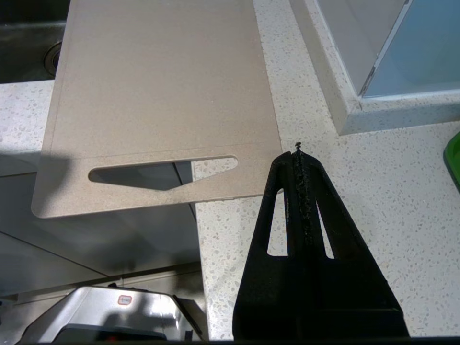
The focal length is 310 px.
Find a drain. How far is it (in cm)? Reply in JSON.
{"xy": [48, 59], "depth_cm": 63.8}
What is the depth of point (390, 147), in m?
0.360
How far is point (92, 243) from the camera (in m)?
0.673
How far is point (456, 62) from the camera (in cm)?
30.7
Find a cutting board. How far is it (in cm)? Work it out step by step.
Pixel: (161, 94)
Endpoints: (50, 108), (273, 108)
Apparent size = 273 - 50 = 223 px
Physical size ≈ 25.3 cm
Distance = focal length · physical size / apparent size = 310 · 25.3 / 223 = 35.2 cm
